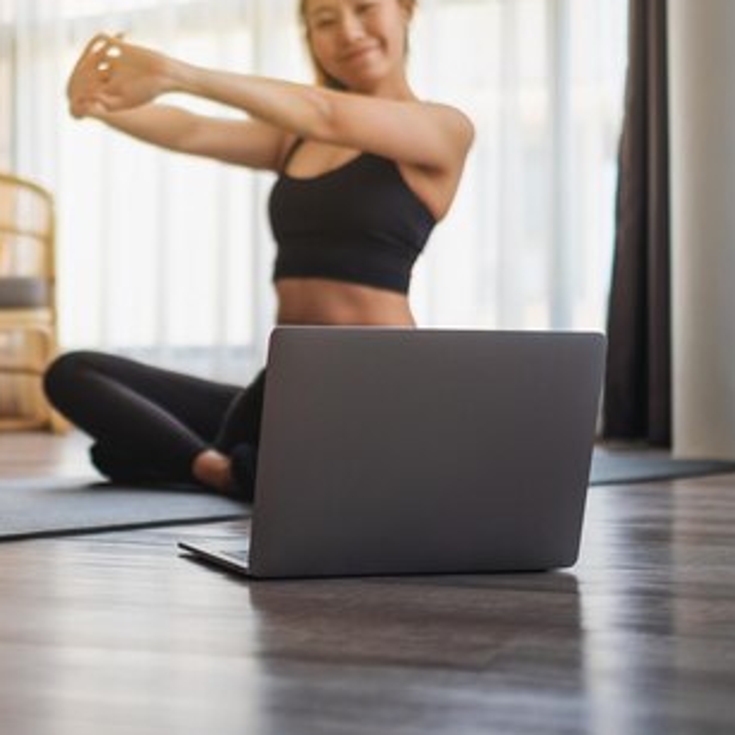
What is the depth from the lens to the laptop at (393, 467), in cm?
138.5
